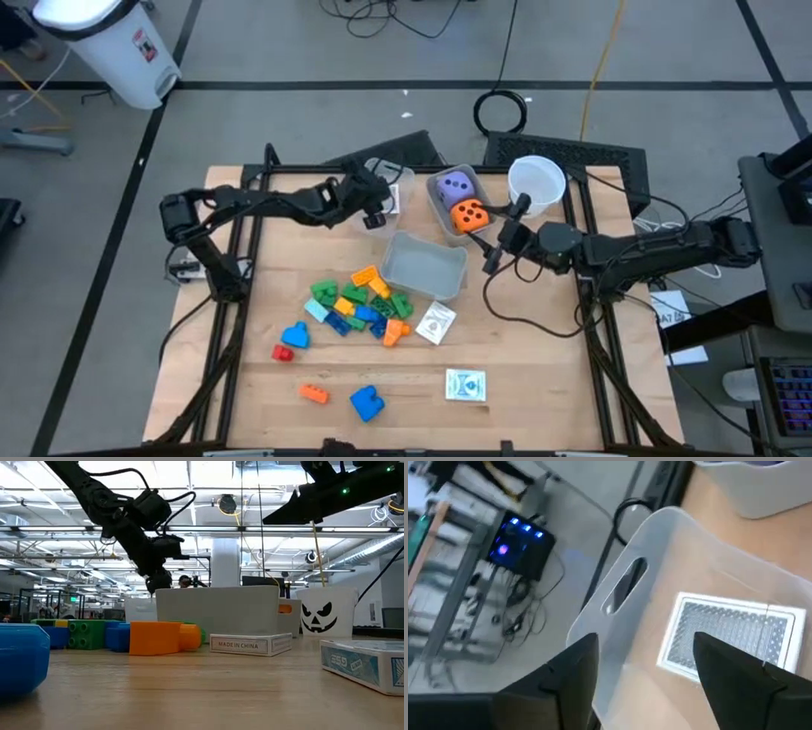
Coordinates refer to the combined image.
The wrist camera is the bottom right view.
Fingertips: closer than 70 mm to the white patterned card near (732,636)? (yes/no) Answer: No
